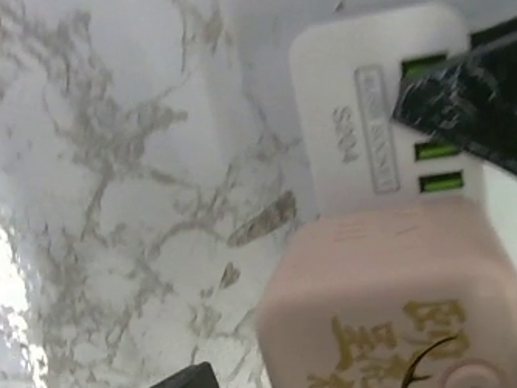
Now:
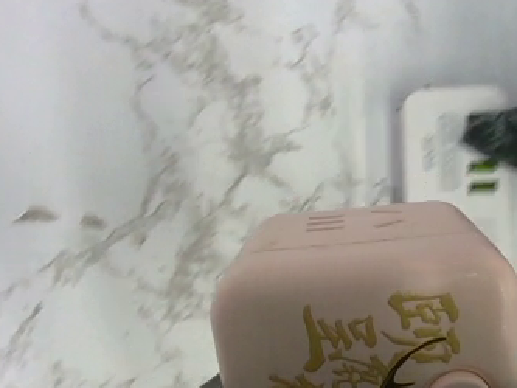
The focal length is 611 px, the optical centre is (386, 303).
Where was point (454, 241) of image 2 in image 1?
moved
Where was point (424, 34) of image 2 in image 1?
out of view
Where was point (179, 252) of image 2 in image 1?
[39, 316]
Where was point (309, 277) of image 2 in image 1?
moved
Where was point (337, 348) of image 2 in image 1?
moved
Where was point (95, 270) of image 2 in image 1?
out of view
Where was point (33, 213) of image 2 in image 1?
out of view
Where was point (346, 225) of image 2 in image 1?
moved
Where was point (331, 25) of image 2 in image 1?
out of view
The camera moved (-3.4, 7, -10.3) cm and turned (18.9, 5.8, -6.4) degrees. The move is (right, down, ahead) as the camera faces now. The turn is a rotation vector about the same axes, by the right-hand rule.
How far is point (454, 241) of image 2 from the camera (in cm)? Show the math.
Same point in image 1: it moved, so can't triangulate
Depth by eye ≈ 11.5 cm
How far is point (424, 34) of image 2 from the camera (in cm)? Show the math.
Same point in image 1: out of view, so can't triangulate
Depth by eye ≈ 31.6 cm
